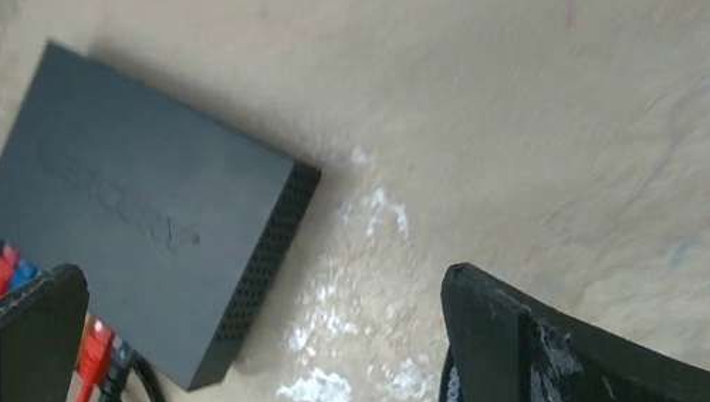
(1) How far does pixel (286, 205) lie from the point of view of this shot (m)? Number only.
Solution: 0.234
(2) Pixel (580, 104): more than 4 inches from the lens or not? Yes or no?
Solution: Yes.
